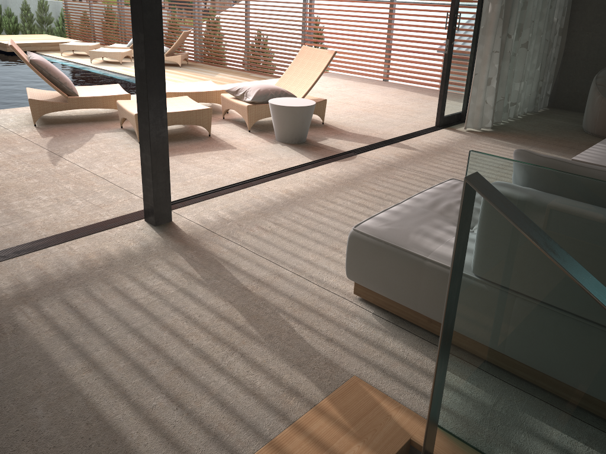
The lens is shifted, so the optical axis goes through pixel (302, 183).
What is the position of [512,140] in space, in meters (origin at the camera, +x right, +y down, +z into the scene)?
(2.26, -0.46, 5.64)

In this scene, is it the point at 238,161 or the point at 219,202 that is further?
the point at 238,161

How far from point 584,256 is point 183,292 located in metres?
1.79

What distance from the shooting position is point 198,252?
2.93 meters

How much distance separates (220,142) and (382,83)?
480 cm

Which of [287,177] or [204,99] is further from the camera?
[204,99]

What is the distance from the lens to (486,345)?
5.24 ft

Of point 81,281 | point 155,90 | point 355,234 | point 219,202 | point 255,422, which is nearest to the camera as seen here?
point 255,422

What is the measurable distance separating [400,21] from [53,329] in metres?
16.6

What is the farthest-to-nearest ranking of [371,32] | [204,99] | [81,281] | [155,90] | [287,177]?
[371,32] > [204,99] > [287,177] > [155,90] > [81,281]

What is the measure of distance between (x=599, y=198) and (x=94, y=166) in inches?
153

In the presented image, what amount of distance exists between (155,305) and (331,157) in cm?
264

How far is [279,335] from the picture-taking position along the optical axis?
2.24m

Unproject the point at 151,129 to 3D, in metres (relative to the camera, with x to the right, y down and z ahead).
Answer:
(-0.87, -0.31, 3.02)

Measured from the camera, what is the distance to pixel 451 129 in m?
6.00

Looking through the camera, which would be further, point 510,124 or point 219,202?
point 510,124

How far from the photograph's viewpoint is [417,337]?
2.27 metres

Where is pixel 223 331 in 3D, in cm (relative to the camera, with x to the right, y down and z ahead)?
(-34, 64, 225)

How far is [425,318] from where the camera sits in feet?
7.50

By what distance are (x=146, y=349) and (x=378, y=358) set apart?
94cm

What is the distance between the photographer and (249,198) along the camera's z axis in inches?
146

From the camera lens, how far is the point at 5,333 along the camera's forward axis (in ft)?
7.15

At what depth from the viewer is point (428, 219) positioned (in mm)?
2495
